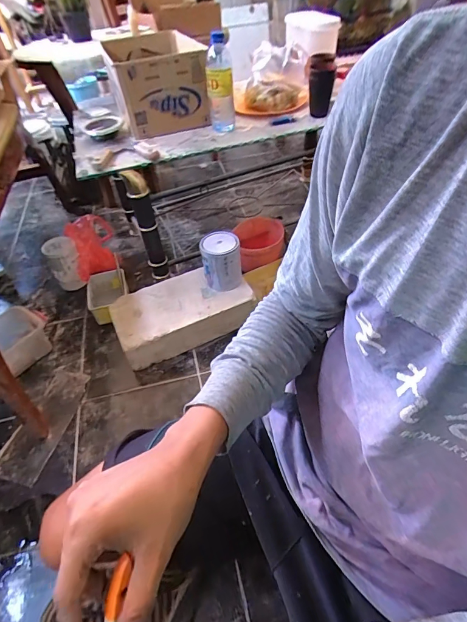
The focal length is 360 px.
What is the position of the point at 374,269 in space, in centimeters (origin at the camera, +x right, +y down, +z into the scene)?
(9.6, -2.8, 24.7)

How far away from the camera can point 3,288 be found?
1.21 meters

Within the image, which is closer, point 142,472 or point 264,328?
point 142,472

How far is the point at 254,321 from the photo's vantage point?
1.322 feet

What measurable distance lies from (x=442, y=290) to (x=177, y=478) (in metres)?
0.23

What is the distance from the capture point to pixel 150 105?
3.016 ft

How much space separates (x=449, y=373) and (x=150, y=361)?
812mm

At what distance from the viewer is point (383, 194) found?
0.23 metres

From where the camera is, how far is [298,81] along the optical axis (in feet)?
3.15

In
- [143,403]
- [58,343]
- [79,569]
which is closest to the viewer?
[79,569]

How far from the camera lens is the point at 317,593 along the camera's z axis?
1.335 ft

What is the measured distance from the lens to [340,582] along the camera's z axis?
1.327 ft

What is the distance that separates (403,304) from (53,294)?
1.19 metres

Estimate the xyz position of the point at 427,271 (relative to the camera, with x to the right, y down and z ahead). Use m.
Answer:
(0.119, -0.024, 0.222)

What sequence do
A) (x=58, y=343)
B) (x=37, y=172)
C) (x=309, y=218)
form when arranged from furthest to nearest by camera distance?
(x=37, y=172), (x=58, y=343), (x=309, y=218)

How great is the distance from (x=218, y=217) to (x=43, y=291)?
2.214 ft

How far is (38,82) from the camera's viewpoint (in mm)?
2038

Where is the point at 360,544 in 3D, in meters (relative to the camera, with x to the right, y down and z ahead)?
(0.134, 0.246, 0.382)

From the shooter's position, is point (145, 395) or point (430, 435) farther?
point (145, 395)

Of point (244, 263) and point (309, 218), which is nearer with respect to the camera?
point (309, 218)

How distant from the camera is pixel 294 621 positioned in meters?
0.40

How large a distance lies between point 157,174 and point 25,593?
1.51 meters

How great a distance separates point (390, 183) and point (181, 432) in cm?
24.5
